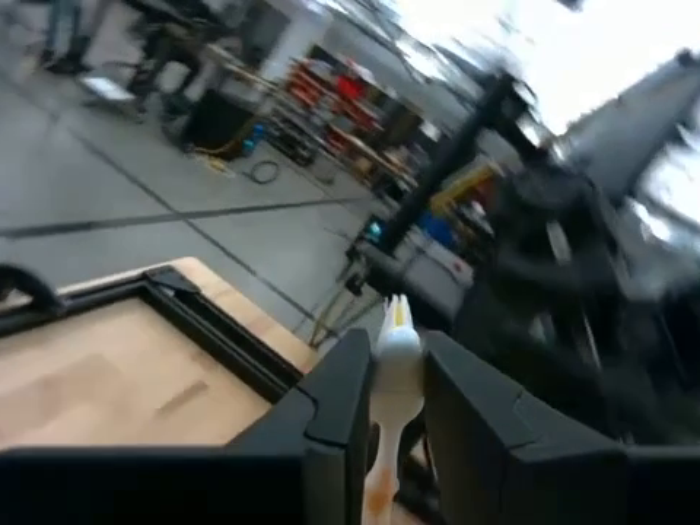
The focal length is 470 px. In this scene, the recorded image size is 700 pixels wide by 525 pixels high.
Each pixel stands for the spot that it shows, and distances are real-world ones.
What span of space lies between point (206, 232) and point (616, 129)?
250.4cm

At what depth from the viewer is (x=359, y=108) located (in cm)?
509.2

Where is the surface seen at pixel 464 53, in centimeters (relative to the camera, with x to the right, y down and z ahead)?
(109.3, -200.0, 451.0)

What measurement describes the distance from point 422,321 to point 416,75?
4.515 meters

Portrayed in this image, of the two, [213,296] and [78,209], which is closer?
[213,296]

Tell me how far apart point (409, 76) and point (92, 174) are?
3300 mm

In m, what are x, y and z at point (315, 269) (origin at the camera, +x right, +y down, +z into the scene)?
(-0.257, 0.049, 3.544)

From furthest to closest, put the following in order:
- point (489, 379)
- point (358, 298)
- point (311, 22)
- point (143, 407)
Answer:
point (311, 22), point (358, 298), point (143, 407), point (489, 379)

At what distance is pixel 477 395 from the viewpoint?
0.073 metres

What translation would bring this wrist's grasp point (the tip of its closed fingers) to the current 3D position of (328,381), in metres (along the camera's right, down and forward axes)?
(-0.014, 0.000, -0.031)

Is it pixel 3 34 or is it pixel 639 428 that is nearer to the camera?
pixel 639 428

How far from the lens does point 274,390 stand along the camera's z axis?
574mm

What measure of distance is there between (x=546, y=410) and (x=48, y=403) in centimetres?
44.6

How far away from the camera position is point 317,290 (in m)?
3.204

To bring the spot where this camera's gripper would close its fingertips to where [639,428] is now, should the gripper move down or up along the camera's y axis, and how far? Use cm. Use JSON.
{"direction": "down", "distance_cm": 5.3}

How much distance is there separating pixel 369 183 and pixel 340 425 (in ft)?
17.399

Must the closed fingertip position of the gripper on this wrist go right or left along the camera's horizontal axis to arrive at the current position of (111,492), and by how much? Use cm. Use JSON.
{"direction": "left", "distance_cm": 2.9}

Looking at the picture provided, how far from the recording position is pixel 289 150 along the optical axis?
211.19 inches

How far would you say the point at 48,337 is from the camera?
45.6cm

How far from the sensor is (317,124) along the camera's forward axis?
17.023ft

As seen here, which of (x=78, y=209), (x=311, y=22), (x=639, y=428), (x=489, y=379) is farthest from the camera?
(x=311, y=22)

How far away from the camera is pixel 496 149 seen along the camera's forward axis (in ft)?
3.593

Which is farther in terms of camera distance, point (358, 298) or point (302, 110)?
point (302, 110)

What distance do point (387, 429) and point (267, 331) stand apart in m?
0.609

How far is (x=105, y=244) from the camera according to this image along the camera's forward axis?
225.6cm

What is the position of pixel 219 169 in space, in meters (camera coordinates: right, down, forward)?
(-1.176, -0.834, 4.264)

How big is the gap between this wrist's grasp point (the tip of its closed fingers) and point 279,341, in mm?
600
